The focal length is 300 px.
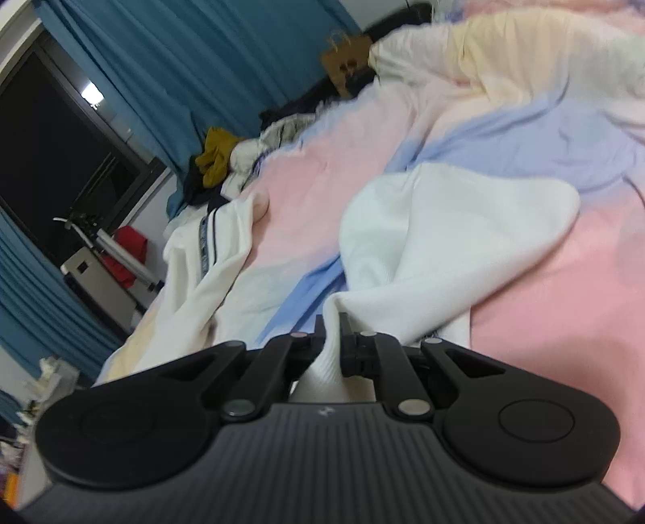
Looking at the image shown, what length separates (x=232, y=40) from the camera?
125.8 centimetres

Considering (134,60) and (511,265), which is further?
(134,60)

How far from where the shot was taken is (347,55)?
1.28m

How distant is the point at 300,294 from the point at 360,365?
0.20m

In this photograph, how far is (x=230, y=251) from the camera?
0.44m

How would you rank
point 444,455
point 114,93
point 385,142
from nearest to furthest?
point 444,455, point 385,142, point 114,93

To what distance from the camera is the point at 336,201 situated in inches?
15.27

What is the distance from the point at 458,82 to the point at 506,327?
44.0 centimetres

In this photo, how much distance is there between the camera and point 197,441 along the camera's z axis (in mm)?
43

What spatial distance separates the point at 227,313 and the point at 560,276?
1.138 feet

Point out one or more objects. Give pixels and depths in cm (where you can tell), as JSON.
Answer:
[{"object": "bed", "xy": [564, 322], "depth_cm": 13.9}, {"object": "garment", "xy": [443, 241]}]

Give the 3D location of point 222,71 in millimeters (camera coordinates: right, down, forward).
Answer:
(-562, -962, 1305)

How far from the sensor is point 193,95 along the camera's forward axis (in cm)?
129.4

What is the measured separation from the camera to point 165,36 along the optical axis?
1107 millimetres

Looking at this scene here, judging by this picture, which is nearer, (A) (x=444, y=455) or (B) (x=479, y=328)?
(A) (x=444, y=455)

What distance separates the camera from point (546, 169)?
0.22 meters

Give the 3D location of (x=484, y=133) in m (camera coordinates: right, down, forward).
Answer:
(0.186, -0.144, 0.306)

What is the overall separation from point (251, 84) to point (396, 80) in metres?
1.16
